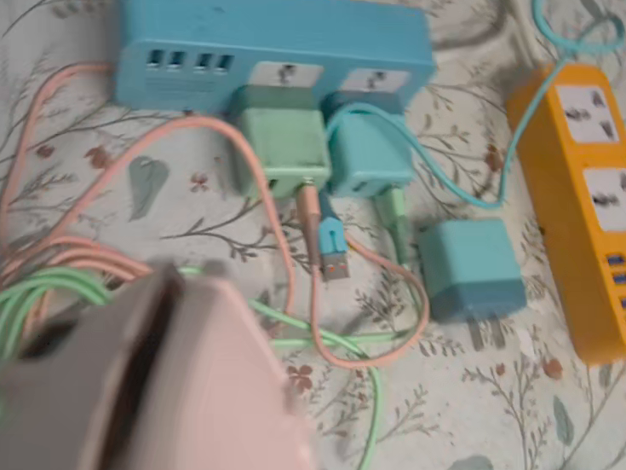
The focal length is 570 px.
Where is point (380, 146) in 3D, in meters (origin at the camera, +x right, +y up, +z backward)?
(0.032, 0.041, -0.298)

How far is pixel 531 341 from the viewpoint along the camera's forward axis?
1.057ft

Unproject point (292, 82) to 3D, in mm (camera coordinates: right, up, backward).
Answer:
(-12, 68, -282)

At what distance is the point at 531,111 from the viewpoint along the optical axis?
355 millimetres

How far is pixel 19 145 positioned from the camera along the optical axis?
0.252 metres

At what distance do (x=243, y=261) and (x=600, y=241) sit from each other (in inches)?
7.43

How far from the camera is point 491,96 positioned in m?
0.375

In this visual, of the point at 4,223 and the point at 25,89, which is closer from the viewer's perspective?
the point at 4,223

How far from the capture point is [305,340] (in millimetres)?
274

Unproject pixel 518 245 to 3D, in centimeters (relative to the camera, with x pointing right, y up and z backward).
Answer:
(11.3, -0.7, -34.2)

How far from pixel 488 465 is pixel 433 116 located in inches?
7.20

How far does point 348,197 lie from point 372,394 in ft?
0.314

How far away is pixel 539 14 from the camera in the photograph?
0.412m

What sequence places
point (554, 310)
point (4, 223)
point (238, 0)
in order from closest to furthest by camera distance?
point (4, 223) < point (238, 0) < point (554, 310)

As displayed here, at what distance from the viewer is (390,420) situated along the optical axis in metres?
0.277

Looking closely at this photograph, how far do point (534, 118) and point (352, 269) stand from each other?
0.144 meters

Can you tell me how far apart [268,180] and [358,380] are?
10.0 centimetres

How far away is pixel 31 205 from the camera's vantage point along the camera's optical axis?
24.7 cm

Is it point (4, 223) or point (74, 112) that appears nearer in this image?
point (4, 223)

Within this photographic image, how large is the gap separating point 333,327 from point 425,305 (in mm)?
51

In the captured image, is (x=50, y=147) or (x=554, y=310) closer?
(x=50, y=147)

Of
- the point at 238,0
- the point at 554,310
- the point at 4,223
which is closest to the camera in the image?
the point at 4,223

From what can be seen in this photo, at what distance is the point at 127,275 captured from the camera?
0.250 meters
